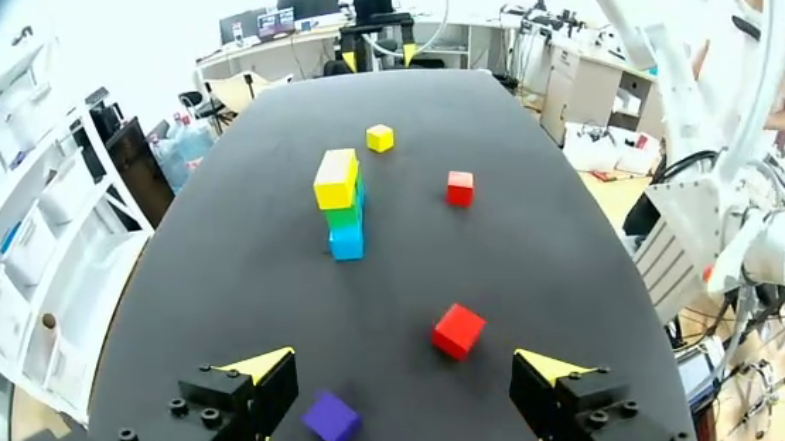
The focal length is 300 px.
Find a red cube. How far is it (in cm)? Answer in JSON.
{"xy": [460, 327], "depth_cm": 22.9}
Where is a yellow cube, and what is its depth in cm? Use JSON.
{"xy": [337, 174], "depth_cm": 26.6}
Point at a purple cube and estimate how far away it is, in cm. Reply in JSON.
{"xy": [330, 419], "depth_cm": 18.3}
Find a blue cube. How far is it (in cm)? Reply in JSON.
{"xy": [347, 239], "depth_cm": 29.4}
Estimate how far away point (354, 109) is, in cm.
57.6
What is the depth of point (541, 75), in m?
2.117
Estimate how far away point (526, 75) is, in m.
2.253
